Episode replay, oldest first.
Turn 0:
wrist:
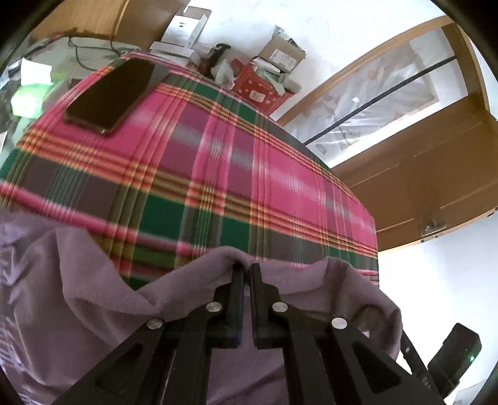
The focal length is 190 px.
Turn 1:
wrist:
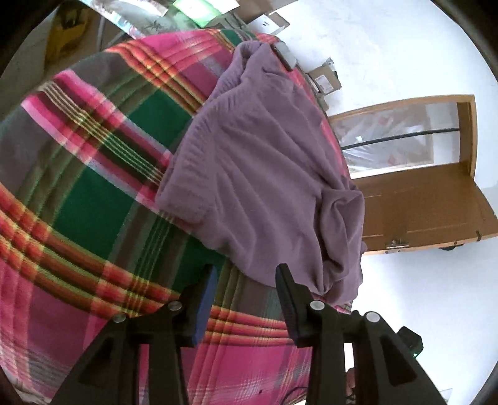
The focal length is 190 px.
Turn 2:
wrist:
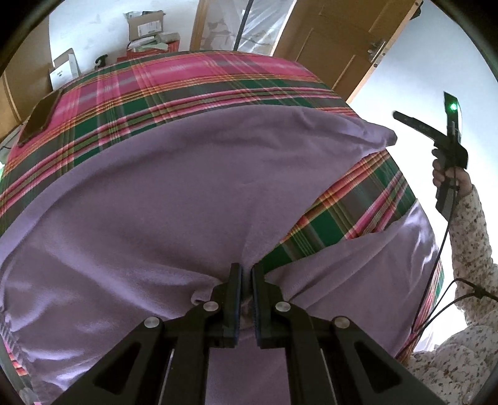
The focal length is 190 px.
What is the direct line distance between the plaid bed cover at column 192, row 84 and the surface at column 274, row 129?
16.5 centimetres
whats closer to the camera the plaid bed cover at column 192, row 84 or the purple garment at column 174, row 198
The purple garment
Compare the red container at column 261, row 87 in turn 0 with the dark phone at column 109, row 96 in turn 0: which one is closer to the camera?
The dark phone
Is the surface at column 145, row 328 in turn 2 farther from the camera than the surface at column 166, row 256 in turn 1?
No
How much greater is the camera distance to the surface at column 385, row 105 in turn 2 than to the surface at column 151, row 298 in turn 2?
72.6 centimetres
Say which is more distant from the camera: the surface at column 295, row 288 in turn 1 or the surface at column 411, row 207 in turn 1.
The surface at column 411, row 207 in turn 1
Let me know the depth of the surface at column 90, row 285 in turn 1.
6.8 centimetres
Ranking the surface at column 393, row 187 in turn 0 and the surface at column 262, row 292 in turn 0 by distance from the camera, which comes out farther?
The surface at column 393, row 187 in turn 0
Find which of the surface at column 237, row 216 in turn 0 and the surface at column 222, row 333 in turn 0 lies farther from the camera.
The surface at column 237, row 216 in turn 0
